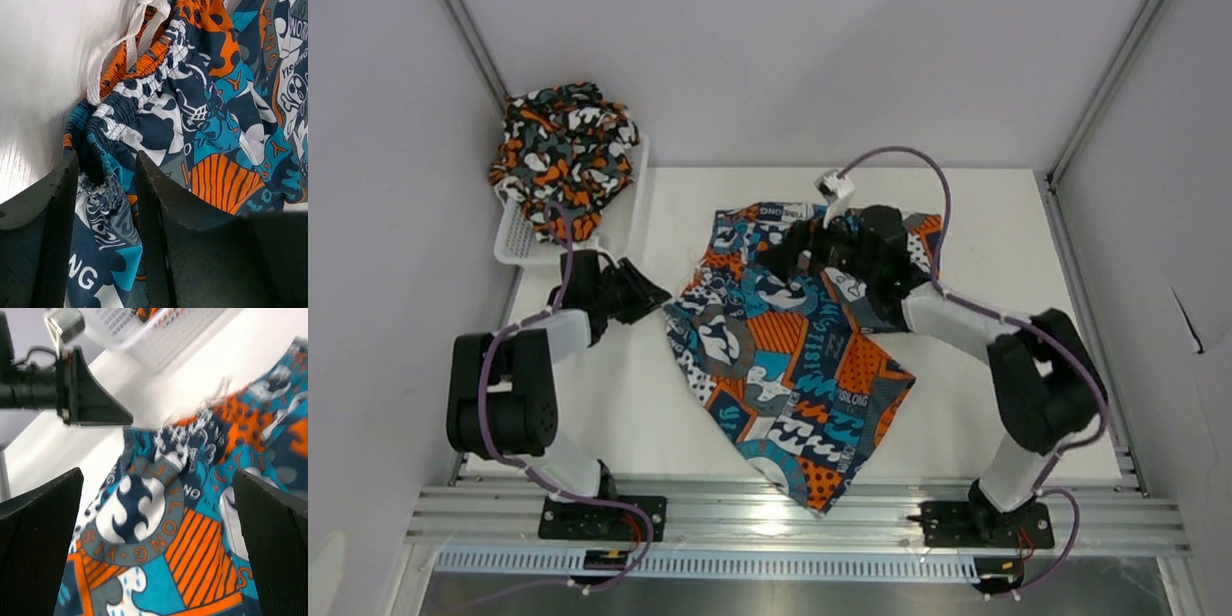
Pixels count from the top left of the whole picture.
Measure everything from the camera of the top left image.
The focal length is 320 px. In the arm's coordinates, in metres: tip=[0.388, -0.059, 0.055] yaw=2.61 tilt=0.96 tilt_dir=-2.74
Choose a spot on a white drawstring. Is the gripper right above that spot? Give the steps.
White drawstring: at (142, 16)
Spot straight below the gripper: (61, 132)
Offset right in the image: about 0.061 m
Offset up in the image: about 0.067 m
Image right, in the arm's axes = (cos(yaw), sin(yaw)) = (cos(2.61), sin(2.61)) = (-0.862, 0.507)
Image up, in the arm's axes = (-sin(yaw), cos(yaw)) = (-0.507, -0.862)
Move = offset right * image right + offset up * image up = 0.061 * (-0.862, 0.507) + 0.067 * (-0.507, -0.862) = (-0.087, -0.027) m
New position = tip + move = (0.388, -0.059) + (-0.087, -0.027) = (0.301, -0.086) m
Length of the move = sqrt((-0.087)^2 + (-0.027)^2) = 0.091 m
Lined up (within 0.02 m)? 0.091 >= 0.02, so no
